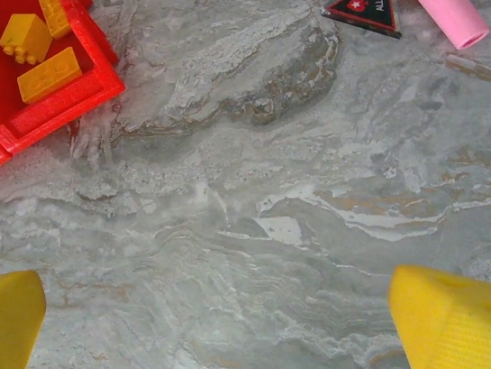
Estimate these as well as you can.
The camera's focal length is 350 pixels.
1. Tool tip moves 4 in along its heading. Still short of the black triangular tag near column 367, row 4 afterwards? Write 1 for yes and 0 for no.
1
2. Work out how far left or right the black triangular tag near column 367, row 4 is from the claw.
0.128 m right
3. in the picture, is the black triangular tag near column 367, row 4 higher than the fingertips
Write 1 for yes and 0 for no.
1
